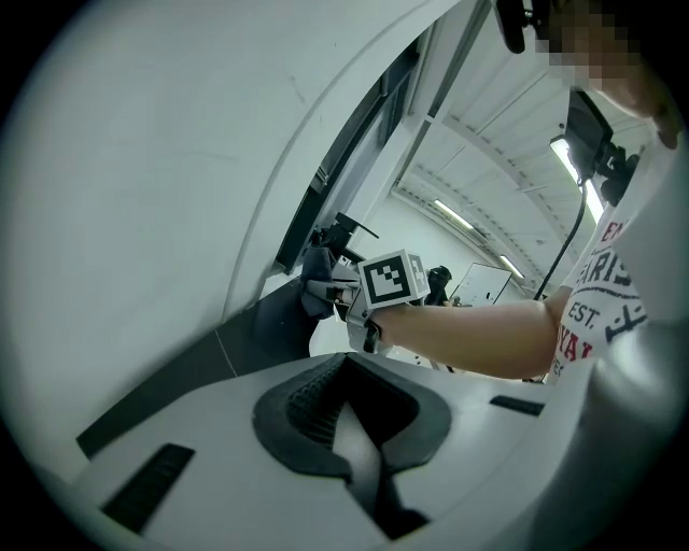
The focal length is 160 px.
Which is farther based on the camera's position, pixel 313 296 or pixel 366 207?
pixel 366 207

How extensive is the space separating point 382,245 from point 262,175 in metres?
4.376

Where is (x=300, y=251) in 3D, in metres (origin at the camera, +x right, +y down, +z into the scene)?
(-0.309, -0.169, 1.128)

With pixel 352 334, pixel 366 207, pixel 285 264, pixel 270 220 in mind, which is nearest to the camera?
pixel 270 220

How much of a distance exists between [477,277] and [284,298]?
3.884 metres

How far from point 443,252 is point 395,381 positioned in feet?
16.578

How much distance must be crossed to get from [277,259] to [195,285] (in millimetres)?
1068

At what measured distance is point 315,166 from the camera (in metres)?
0.233

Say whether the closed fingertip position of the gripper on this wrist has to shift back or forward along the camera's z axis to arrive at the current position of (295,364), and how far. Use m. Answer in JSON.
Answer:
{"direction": "back", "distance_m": 0.023}

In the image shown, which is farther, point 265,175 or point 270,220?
point 270,220

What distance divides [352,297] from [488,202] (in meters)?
4.077

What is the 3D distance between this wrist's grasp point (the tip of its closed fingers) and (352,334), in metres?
0.139

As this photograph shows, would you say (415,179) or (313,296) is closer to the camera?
(313,296)

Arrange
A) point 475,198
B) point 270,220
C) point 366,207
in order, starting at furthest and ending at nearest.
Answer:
point 475,198
point 366,207
point 270,220

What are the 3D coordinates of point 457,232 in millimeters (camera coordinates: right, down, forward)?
(3157, -1181, 3967)

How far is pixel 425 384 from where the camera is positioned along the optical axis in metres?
0.063

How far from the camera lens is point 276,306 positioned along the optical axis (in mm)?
249

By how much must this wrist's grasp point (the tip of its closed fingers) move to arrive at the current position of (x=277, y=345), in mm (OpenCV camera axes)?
(-91, 35, 74)

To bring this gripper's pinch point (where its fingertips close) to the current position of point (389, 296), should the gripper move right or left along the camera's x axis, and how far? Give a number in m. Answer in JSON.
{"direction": "right", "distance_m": 0.048}

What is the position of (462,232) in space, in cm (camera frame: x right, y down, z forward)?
(332.4, -118.6, 393.2)

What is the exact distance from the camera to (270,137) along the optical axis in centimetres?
12.1

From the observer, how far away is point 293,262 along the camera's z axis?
3.725 feet

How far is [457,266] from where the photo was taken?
4.262 meters

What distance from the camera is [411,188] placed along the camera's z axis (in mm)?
3795

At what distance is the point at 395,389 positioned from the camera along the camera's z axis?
64 mm

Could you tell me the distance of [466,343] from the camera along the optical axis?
0.161m

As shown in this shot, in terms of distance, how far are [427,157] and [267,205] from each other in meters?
3.541
